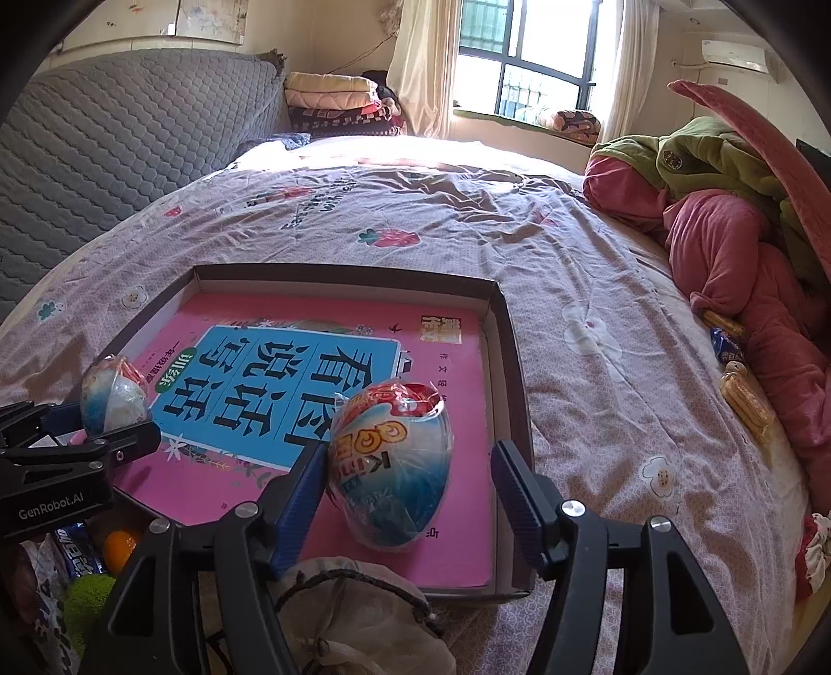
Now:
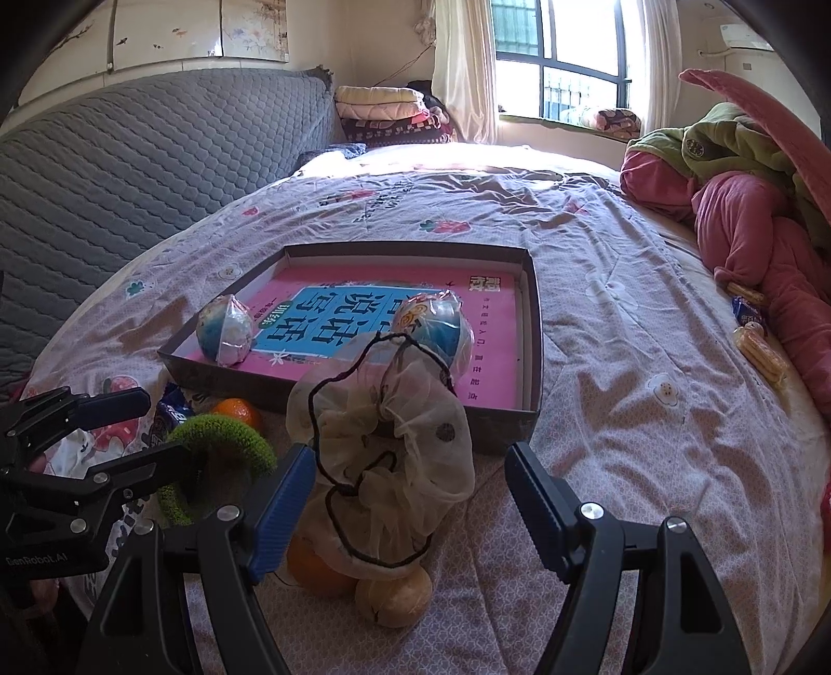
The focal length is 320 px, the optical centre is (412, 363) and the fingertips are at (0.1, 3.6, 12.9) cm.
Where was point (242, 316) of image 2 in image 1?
[132, 391]
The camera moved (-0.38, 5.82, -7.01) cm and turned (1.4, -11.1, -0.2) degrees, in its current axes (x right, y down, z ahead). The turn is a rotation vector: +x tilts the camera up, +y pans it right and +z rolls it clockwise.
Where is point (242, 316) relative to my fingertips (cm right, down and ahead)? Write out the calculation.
Match in image 1: (132, 391)
Lens distortion: too large to triangulate
Estimated depth: about 22.7 cm
Right of the camera: about -13.5 cm
Down from the camera: about -3.7 cm
From the fingertips = (right, down, depth) - fingertips = (-13.5, -3.7, 22.7) - (0.1, 3.6, 12.9) = (-13.6, -7.3, 9.8) cm
Would closing now pinch that exact spot? no
